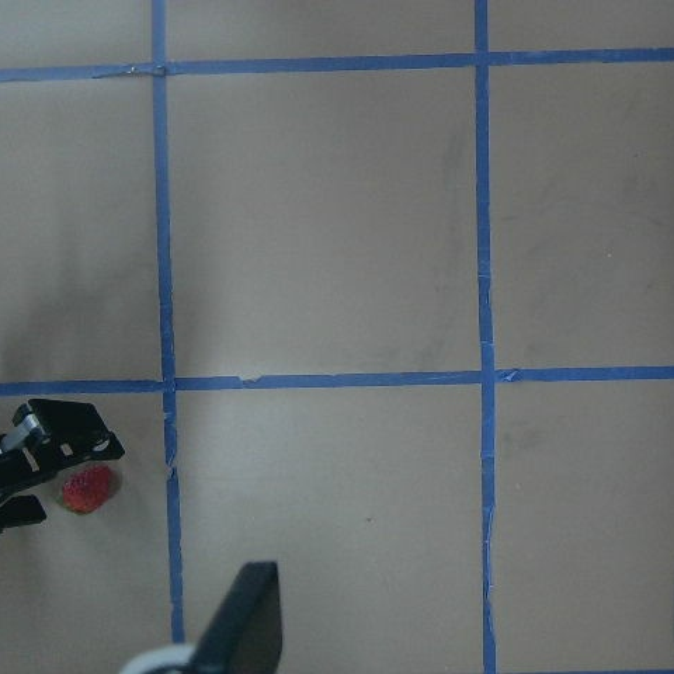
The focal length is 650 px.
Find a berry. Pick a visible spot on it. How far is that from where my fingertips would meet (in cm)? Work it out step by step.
Where the fingertips would meet: pixel (474, 574), depth ~ 16.0 cm
Berry: pixel (87, 490), depth ~ 47.5 cm
Forward = object depth - fingertip depth = 47.5 - 16.0 = 31.5 cm
Right of the fingertips ~ -25.8 cm
Down from the fingertips ~ 5.3 cm
Distance = sqrt(forward**2 + right**2 + down**2) = sqrt(31.5**2 + (-25.8)**2 + 5.3**2) = 41.1 cm
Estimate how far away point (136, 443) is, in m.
0.498
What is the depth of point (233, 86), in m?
0.485
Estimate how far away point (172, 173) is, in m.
0.489
